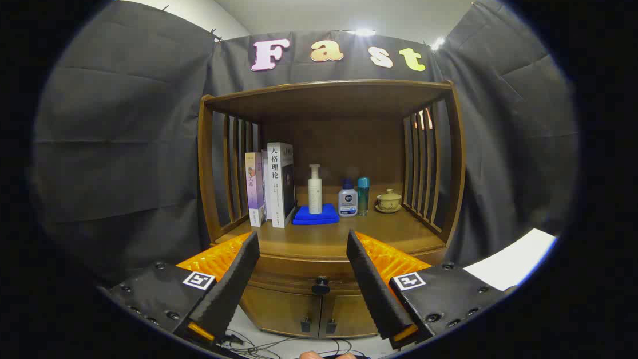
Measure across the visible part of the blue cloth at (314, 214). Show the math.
True span: about 12.1 cm
Endpoints: (295, 216), (336, 213)
Span in pixels = sqrt((336 - 295)^2 + (216 - 213)^2) = 41 px
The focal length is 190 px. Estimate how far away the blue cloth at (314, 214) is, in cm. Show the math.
Depth = focal length * true span / span in pixels = 190 * 12.1 / 41 = 56.1 cm
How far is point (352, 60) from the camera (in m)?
1.113
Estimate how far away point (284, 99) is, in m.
0.413
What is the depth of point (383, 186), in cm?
63.3
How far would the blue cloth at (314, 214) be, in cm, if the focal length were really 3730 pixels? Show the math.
Depth = focal length * true span / span in pixels = 3730 * 12.1 / 41 = 1100.8 cm
